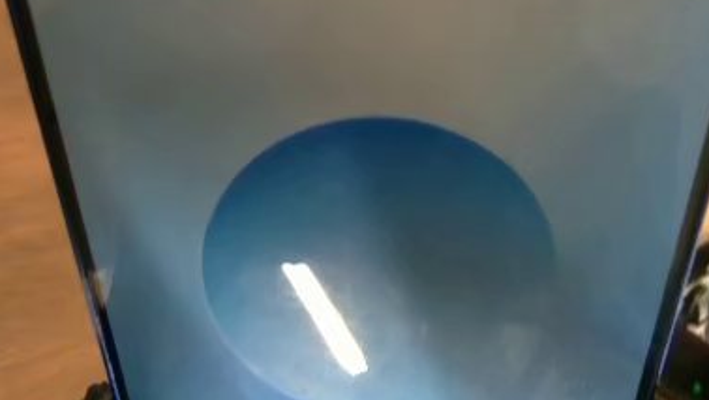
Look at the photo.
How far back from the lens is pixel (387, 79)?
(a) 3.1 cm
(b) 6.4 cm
b
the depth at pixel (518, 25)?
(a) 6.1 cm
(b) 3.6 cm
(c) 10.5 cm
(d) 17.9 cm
a
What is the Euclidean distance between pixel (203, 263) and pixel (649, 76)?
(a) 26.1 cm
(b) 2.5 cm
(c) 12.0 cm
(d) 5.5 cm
d
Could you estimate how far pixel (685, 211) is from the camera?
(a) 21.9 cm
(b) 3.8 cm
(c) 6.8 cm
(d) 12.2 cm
c
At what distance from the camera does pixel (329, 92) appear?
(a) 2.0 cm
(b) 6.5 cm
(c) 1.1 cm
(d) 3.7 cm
b
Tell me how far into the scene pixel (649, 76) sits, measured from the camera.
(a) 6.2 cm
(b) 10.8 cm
a
